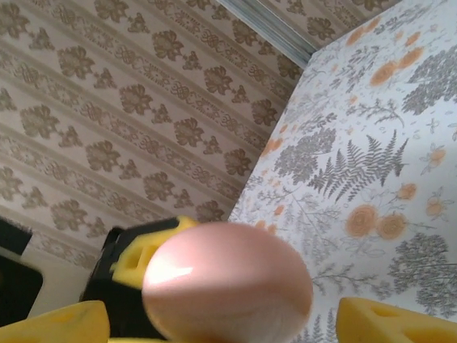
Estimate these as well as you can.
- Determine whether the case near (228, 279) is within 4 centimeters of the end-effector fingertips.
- Yes.
